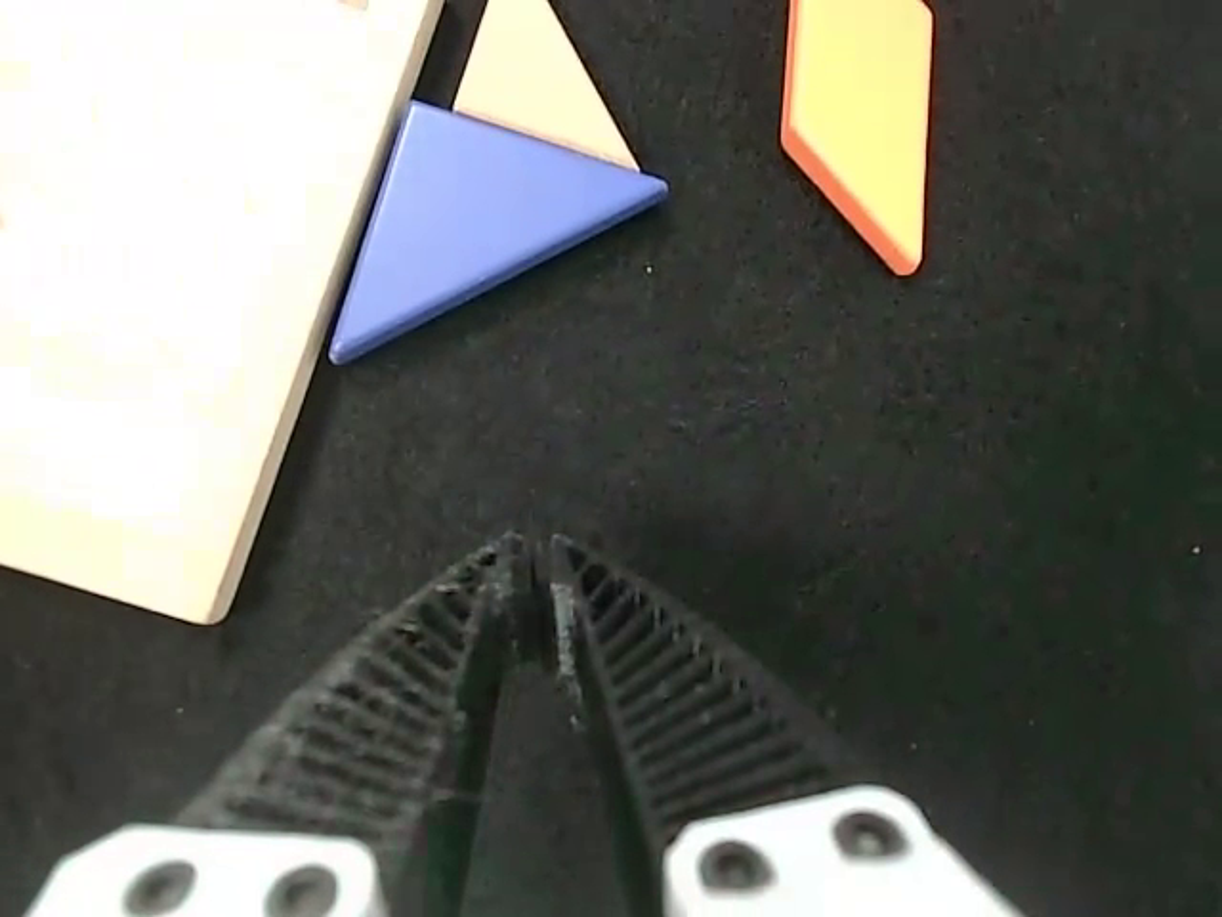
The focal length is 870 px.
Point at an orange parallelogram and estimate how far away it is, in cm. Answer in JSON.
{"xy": [863, 115], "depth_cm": 16.2}
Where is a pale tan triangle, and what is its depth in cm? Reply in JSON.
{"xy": [537, 86], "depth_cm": 15.4}
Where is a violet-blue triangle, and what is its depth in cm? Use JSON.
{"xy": [478, 218], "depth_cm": 15.1}
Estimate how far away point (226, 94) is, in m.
0.158
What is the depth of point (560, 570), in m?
0.124
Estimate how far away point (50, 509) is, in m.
0.150
